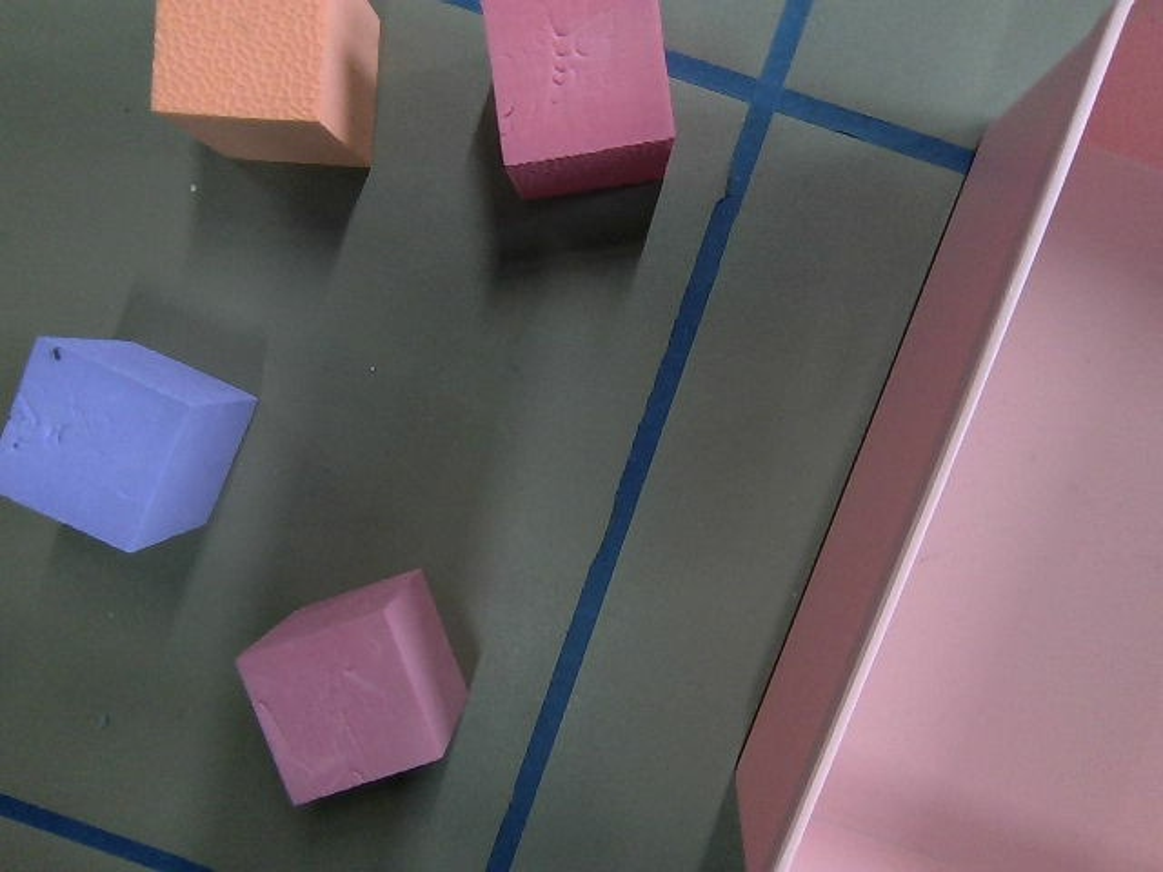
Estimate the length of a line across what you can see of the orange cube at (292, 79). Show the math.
True span ~ 8.0 cm
Opposite edges: (152, 72), (374, 84)
Span in pixels = sqrt((374 - 152)**2 + (84 - 72)**2) = 222 px
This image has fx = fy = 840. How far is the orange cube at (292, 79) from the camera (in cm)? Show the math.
Distance from the camera = focal length * true span / span in pixels = 840 * 8.0 / 222 = 30.3 cm
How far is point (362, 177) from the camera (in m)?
0.35
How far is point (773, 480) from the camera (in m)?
0.35
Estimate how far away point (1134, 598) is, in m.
0.35
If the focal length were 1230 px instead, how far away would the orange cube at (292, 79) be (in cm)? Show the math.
Distance from the camera = focal length * true span / span in pixels = 1230 * 8.0 / 222 = 44.3 cm
